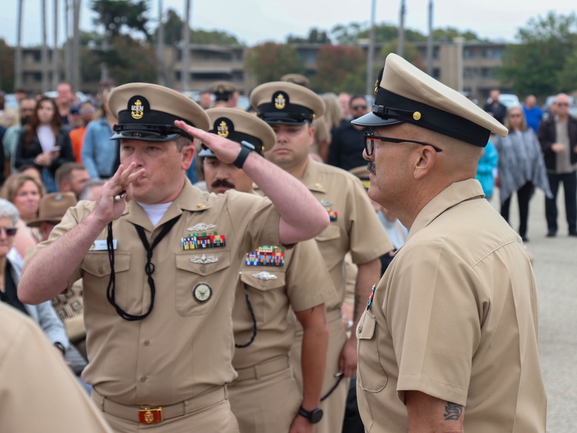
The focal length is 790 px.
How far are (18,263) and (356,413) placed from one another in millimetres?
2542

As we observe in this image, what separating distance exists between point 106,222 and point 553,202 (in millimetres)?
11224

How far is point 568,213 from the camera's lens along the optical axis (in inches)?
516

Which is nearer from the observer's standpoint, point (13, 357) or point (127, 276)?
point (13, 357)

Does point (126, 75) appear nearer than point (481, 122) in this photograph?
No

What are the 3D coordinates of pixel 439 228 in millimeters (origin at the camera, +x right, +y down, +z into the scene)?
(406, 33, 2139)

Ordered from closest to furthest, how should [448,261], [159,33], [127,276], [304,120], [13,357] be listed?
[13,357]
[448,261]
[127,276]
[304,120]
[159,33]

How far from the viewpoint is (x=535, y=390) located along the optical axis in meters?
2.16

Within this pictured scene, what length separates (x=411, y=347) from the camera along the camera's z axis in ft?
6.57

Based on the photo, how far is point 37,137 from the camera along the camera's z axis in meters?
9.97

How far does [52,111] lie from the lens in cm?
994

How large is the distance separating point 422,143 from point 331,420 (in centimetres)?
254

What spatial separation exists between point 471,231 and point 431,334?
1.07 feet

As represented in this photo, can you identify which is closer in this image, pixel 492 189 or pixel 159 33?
pixel 492 189

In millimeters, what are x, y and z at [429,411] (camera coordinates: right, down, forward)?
(358, 493, 2009)

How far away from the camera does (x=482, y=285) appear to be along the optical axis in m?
2.03

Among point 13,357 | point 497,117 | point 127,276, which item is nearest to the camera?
point 13,357

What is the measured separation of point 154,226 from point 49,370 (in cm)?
200

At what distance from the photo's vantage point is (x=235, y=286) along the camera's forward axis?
3.60 metres

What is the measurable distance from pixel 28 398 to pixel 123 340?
1.93 m

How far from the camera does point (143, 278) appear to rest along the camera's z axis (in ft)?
10.3

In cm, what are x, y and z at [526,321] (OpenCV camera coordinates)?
(64, 28, 213)

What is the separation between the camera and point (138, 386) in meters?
3.07
